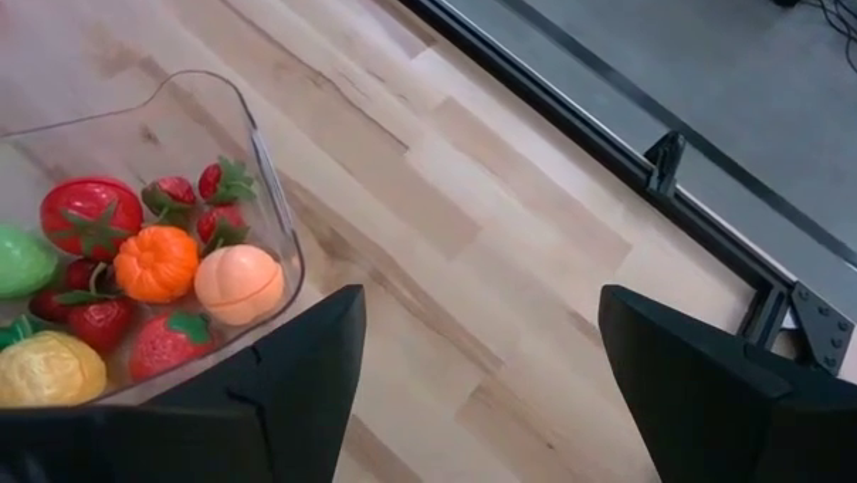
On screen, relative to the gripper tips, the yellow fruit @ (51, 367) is lower.
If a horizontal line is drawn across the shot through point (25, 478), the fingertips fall above it.
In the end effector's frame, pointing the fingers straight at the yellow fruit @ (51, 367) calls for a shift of 23.3 cm to the left and 10.5 cm down.
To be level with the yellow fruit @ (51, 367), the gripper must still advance 11.3 cm.
